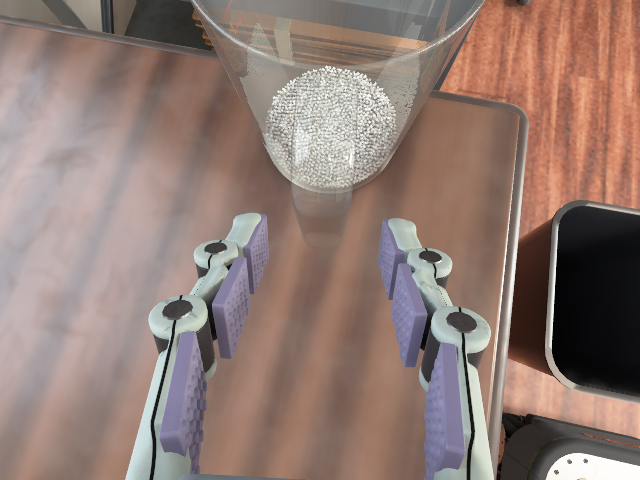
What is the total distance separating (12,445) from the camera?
8.85 inches

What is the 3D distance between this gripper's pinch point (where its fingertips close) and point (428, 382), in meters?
0.060

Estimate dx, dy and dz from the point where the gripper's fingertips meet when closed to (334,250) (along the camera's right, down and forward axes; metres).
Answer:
(0.009, 0.000, 0.110)

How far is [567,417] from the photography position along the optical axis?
887 mm

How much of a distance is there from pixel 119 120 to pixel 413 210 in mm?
237

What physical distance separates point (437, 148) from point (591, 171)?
1.048 metres

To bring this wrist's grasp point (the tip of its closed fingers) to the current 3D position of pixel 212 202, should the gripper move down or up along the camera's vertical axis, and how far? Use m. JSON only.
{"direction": "up", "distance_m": 0.036}

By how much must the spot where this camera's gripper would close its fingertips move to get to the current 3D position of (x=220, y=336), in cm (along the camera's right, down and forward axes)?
(-3.1, 2.1, -3.6)

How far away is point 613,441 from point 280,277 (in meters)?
0.874

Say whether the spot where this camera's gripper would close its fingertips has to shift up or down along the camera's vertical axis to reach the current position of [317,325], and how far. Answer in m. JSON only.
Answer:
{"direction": "down", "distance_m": 0.050}

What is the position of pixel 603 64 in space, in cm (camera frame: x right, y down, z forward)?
(89.3, -55.3, 110.3)

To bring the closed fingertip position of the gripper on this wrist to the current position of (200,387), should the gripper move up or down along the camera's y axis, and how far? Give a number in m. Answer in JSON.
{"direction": "down", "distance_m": 0.029}

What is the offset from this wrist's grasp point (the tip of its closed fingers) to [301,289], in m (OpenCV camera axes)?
(-0.014, 0.027, 0.104)

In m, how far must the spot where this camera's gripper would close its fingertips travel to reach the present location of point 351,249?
0.112

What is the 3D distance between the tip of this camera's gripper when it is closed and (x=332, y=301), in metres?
0.108

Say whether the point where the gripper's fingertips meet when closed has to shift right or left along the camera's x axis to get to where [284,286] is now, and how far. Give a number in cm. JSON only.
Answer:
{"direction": "left", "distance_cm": 2.6}

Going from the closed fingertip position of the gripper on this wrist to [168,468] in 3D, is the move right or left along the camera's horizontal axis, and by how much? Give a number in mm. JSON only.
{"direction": "left", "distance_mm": 30}

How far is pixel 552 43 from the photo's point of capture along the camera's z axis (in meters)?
1.121

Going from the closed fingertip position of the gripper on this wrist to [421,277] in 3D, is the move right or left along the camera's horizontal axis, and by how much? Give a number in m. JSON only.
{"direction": "right", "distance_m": 0.031}

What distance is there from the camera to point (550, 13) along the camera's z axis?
45.11 inches
